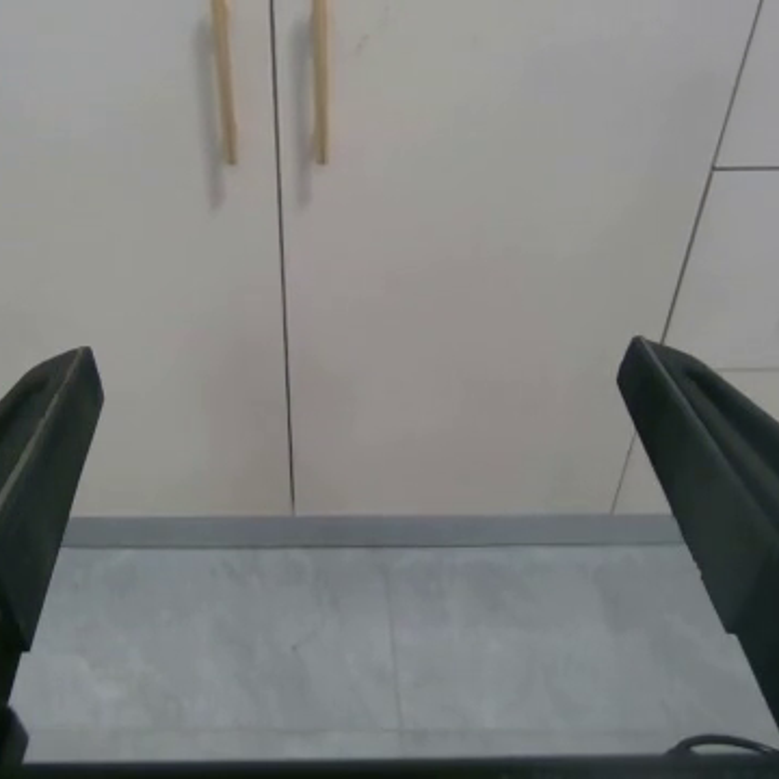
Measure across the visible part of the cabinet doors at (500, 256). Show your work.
True span ≈ 39.6 cm
Edges: (286, 256), (682, 256)
Apparent span = 682 − 286 = 396 px
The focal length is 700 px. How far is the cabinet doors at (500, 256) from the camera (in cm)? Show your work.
Distance from the camera = focal length × true span ÷ apparent span = 700 × 39.6 ÷ 396 = 70.0 cm
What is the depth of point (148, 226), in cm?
67.1
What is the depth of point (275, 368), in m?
0.77
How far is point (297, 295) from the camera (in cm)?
71.6
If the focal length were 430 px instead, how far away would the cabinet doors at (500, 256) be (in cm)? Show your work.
Distance from the camera = focal length × true span ÷ apparent span = 430 × 39.6 ÷ 396 = 43.0 cm
